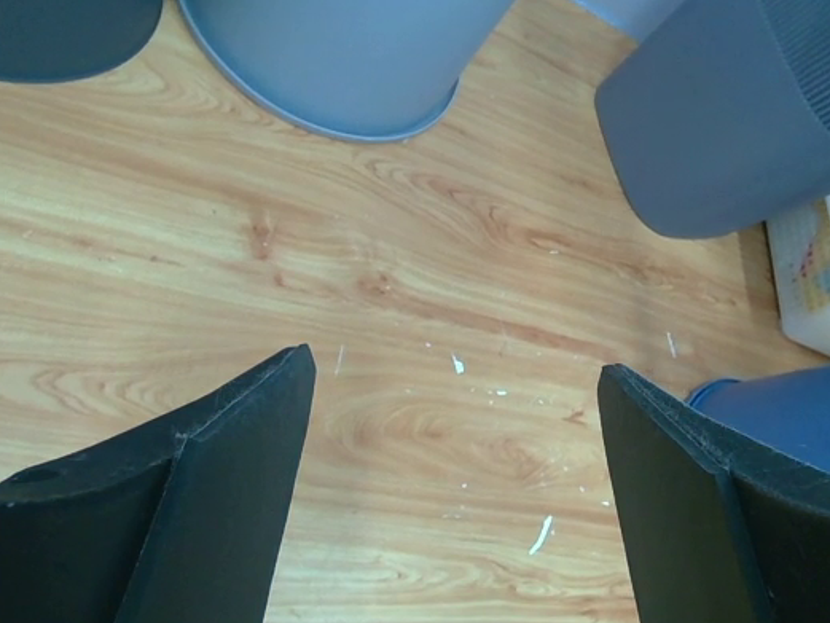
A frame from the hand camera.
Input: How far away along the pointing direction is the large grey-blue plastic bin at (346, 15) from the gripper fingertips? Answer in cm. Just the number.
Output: 29.8
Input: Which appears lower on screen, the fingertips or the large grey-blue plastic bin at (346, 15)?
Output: the fingertips
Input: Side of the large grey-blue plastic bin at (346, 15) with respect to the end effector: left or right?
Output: left
